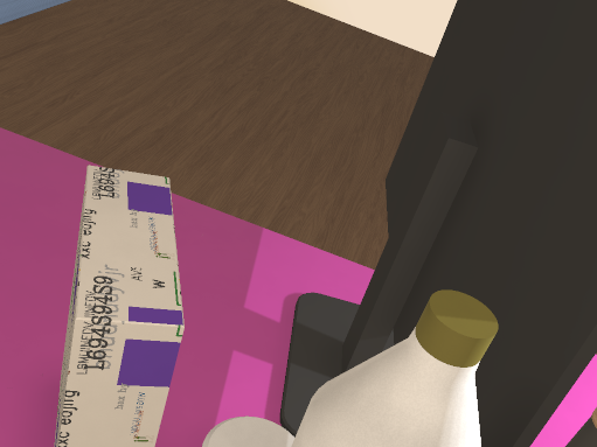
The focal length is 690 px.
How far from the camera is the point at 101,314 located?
36.4 cm

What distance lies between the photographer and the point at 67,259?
725mm

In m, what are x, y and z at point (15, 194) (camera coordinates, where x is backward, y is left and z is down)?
(-0.796, 0.316, -0.031)

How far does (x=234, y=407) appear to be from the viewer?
61.3 cm

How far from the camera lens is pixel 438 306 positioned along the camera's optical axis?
27.2 centimetres

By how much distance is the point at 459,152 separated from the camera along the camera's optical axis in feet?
1.760

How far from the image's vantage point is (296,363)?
0.670 m

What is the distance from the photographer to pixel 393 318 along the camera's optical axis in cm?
62.2

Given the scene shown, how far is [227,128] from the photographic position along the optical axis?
2.700 meters

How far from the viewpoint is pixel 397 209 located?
77.1 centimetres
